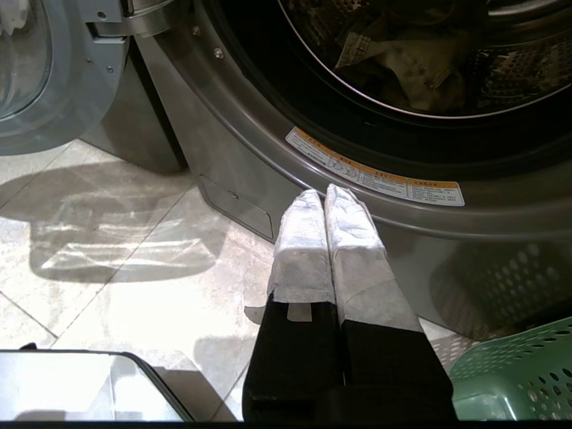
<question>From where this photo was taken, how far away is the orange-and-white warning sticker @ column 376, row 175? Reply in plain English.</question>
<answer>The orange-and-white warning sticker @ column 376, row 175 sits 491mm from the camera.</answer>
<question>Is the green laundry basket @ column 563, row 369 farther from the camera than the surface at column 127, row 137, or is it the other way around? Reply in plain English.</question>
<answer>Of the two, the green laundry basket @ column 563, row 369 and the surface at column 127, row 137, the farther is the surface at column 127, row 137.</answer>
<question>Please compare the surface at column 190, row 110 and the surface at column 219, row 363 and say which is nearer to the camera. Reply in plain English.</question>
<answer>Of the surface at column 190, row 110 and the surface at column 219, row 363, the camera is closer to the surface at column 190, row 110.</answer>
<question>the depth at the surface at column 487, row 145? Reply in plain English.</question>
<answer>In this image, the depth of the surface at column 487, row 145 is roughly 405mm.</answer>
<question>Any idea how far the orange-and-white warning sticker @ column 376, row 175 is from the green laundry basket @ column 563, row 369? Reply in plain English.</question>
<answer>The real-world distance between the orange-and-white warning sticker @ column 376, row 175 and the green laundry basket @ column 563, row 369 is approximately 391mm.</answer>
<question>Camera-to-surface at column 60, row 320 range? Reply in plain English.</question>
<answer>The surface at column 60, row 320 sits 746mm from the camera.</answer>
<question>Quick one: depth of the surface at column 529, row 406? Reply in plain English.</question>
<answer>From the look of it, the surface at column 529, row 406 is 626mm from the camera.</answer>
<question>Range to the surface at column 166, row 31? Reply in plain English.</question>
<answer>The camera sees the surface at column 166, row 31 at a depth of 450mm.</answer>
